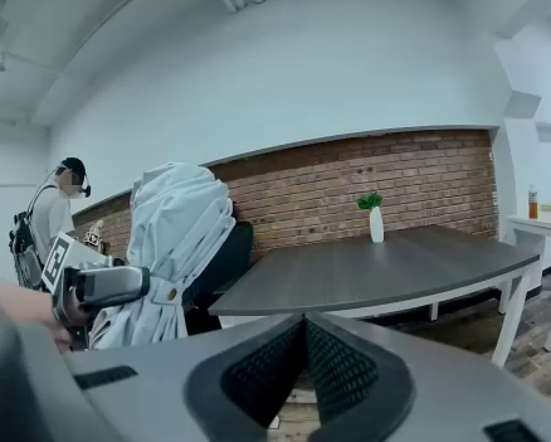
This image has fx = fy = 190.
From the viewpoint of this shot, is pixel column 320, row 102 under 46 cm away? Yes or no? No.
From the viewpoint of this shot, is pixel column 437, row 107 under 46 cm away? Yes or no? No.
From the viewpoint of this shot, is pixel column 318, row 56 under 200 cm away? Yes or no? Yes.
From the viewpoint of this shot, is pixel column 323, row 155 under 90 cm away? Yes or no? No.
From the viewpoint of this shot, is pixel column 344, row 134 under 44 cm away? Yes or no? No.
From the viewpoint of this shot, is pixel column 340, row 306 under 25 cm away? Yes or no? No.
